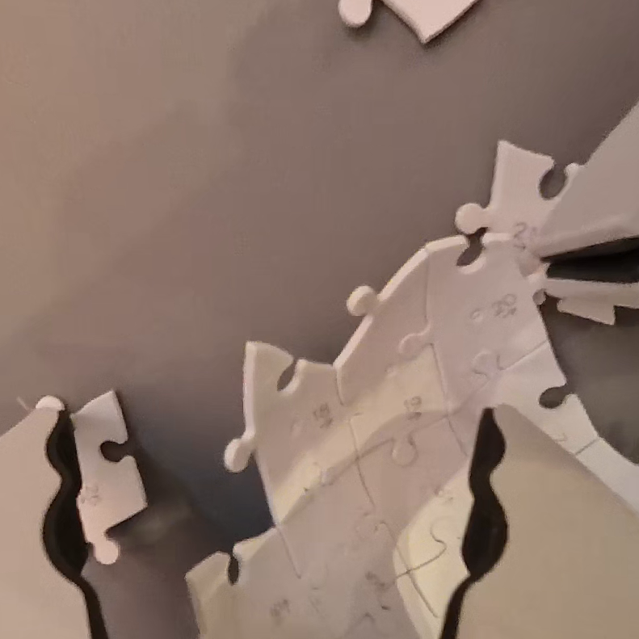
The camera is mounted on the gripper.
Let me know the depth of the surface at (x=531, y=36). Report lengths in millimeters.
About 133 mm
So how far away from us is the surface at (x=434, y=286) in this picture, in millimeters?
About 132 mm
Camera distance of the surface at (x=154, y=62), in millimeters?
About 128 mm
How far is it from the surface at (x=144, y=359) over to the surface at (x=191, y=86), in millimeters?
About 52 mm
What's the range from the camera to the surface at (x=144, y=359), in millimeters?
About 138 mm
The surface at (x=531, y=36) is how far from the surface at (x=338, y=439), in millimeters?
About 80 mm
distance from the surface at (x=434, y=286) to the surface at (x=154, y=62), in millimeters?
About 65 mm
